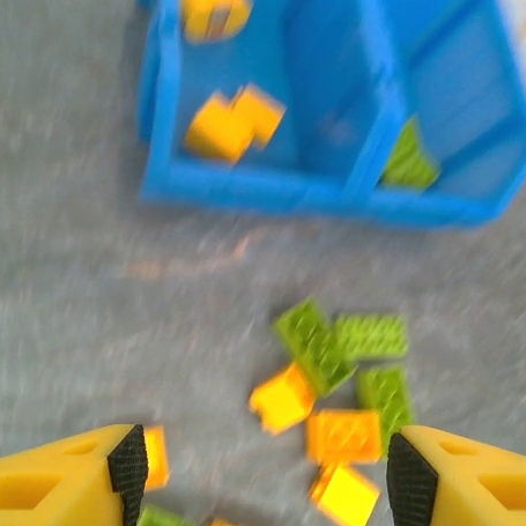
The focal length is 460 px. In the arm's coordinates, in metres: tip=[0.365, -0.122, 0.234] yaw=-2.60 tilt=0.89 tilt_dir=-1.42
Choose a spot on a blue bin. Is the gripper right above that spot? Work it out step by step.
Blue bin: at (353, 66)
Where the gripper would land: (122, 444)
Gap right in the picture ≈ 0.122 m
Gap up in the picture ≈ 0.256 m
Picture right, in the arm's axes = (cos(yaw), sin(yaw)) = (cos(-2.60), sin(-2.60)) = (-0.857, -0.516)
Picture up, in the arm's axes = (-sin(yaw), cos(yaw)) = (0.516, -0.857)
Move = gap right × picture right + gap up × picture up = 0.122 × (-0.857, -0.516) + 0.256 × (0.516, -0.857) = (0.028, -0.282) m
Target = tip + move = (0.365, -0.122) + (0.028, -0.282) = (0.393, -0.404) m
Distance to move = √(0.028² + (-0.282)²) = 0.283 m
Lined up (within 0.02 m)? 0.283 ≥ 0.02, so no
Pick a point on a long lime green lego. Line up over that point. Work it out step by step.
Long lime green lego: at (304, 328)
Where the gripper would land: (122, 444)
Gap right in the picture ≈ 0.121 m
Gap up in the picture ≈ 0.080 m
Picture right, in the arm's axes = (cos(yaw), sin(yaw)) = (cos(-2.60), sin(-2.60)) = (-0.857, -0.516)
Picture up, in the arm's axes = (-sin(yaw), cos(yaw)) = (0.516, -0.857)
Move = gap right × picture right + gap up × picture up = 0.121 × (-0.857, -0.516) + 0.080 × (0.516, -0.857) = (-0.062, -0.131) m
Target = tip + move = (0.365, -0.122) + (-0.062, -0.131) = (0.303, -0.253) m
Distance to move = √((-0.062)² + (-0.131)²) = 0.145 m
Already lined up (within 0.02 m)? 0.145 ≥ 0.02, so no
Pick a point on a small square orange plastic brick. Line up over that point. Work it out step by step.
Small square orange plastic brick: at (342, 436)
Where the gripper would land: (122, 444)
Gap right in the picture ≈ 0.147 m
Gap up in the picture ≈ 0.005 m
Picture right, in the arm's axes = (cos(yaw), sin(yaw)) = (cos(-2.60), sin(-2.60)) = (-0.857, -0.516)
Picture up, in the arm's axes = (-sin(yaw), cos(yaw)) = (0.516, -0.857)
Move = gap right × picture right + gap up × picture up = 0.147 × (-0.857, -0.516) + 0.005 × (0.516, -0.857) = (-0.123, -0.080) m
Target = tip + move = (0.365, -0.122) + (-0.123, -0.080) = (0.242, -0.202) m
Distance to move = √((-0.123)² + (-0.080)²) = 0.147 m
Already lined up (within 0.02 m)? 0.147 ≥ 0.02, so no
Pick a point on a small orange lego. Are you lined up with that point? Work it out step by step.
Small orange lego: at (342, 494)
Where the gripper would land: (122, 444)
Gap right in the picture ≈ 0.148 m
Gap up in the picture ≈ -0.033 m
Picture right, in the arm's axes = (cos(yaw), sin(yaw)) = (cos(-2.60), sin(-2.60)) = (-0.857, -0.516)
Picture up, in the arm's axes = (-sin(yaw), cos(yaw)) = (0.516, -0.857)
Move = gap right × picture right + gap up × picture up = 0.148 × (-0.857, -0.516) + (-0.033) × (0.516, -0.857) = (-0.144, -0.048) m
Target = tip + move = (0.365, -0.122) + (-0.144, -0.048) = (0.221, -0.170) m
Distance to move = √((-0.144)² + (-0.048)²) = 0.152 m
Lined up (within 0.02 m)? 0.152 ≥ 0.02, so no
